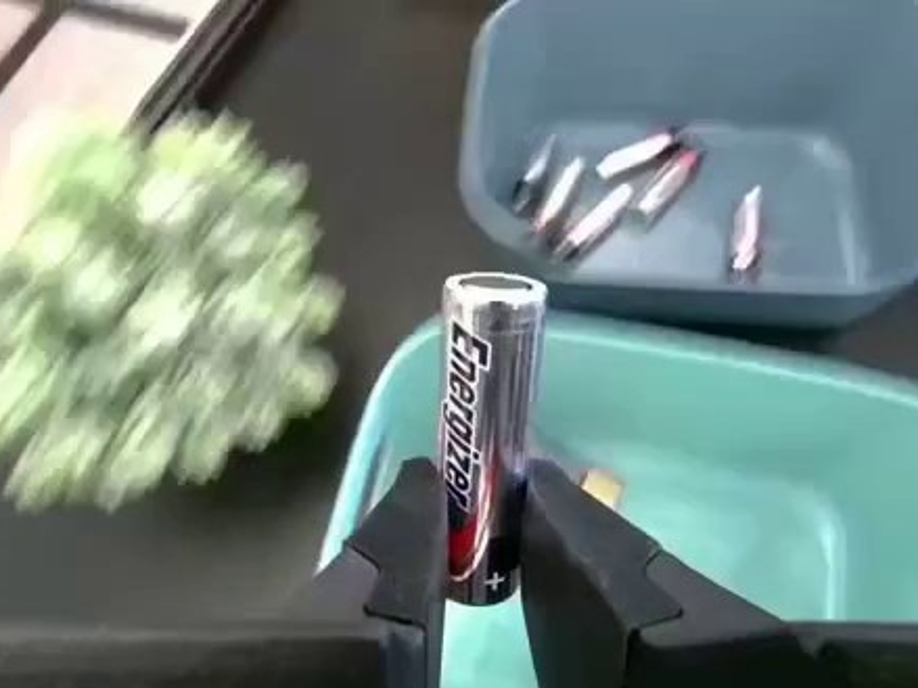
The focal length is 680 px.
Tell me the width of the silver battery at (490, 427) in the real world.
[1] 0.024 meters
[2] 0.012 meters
2
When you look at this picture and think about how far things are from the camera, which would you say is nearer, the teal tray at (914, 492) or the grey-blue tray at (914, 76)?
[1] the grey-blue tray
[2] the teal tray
2
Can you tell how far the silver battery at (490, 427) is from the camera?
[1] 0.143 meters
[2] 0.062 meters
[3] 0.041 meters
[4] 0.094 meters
4
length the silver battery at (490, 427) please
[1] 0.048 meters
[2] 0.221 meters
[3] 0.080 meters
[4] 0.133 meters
1
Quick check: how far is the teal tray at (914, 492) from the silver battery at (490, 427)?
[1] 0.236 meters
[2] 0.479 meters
1
